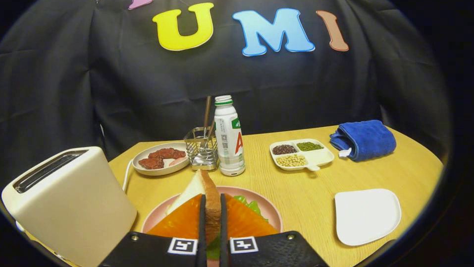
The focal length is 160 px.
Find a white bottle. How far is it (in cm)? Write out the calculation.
Position in the image: (229, 138)
Endpoints: (216, 137), (241, 134)
Span in pixels = sqrt((241 - 216)^2 + (137 - 134)^2) = 25 px
True span: about 5.5 cm
Distance = focal length * true span / span in pixels = 160 * 5.5 / 25 = 35.2 cm
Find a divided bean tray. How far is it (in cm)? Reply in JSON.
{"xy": [301, 154], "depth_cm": 37.3}
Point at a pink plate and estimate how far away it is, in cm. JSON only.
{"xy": [270, 211], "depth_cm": 20.8}
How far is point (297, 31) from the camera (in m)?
0.558
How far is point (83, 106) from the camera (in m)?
0.699
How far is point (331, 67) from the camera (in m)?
0.580
